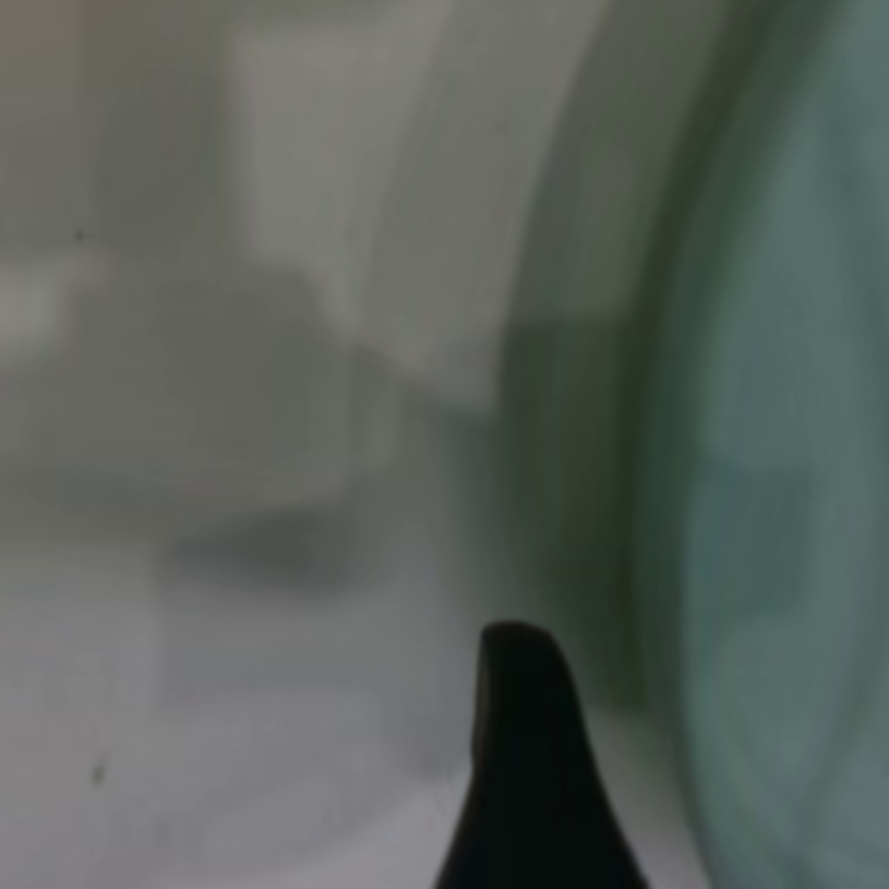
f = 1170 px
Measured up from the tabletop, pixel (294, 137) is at 0.0 cm.
